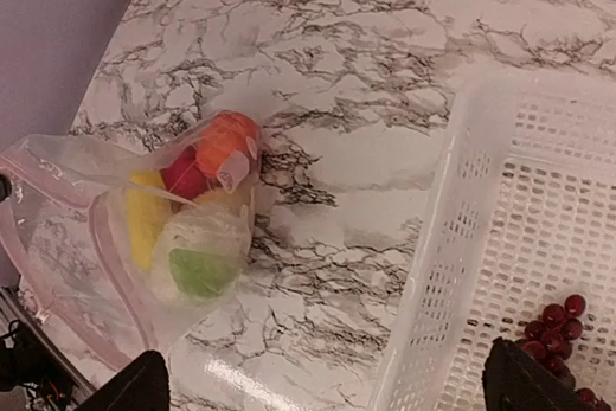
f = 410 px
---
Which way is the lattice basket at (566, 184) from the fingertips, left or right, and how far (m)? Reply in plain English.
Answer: Taken left-right from the claw, the lattice basket at (566, 184) is located 0.237 m to the right.
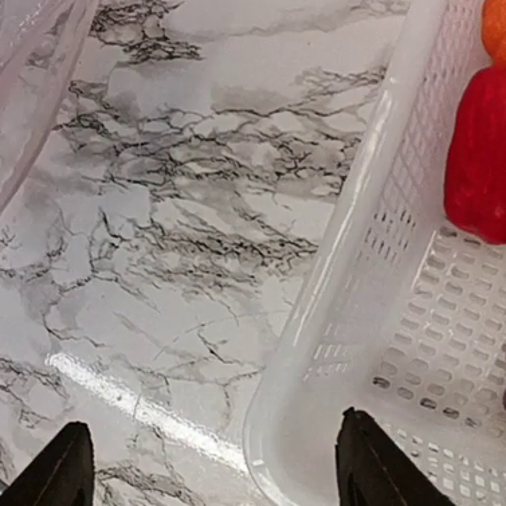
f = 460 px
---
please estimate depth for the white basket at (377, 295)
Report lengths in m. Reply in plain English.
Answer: The camera depth at the white basket at (377, 295) is 0.213 m.
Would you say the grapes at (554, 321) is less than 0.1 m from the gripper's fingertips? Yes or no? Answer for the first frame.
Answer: no
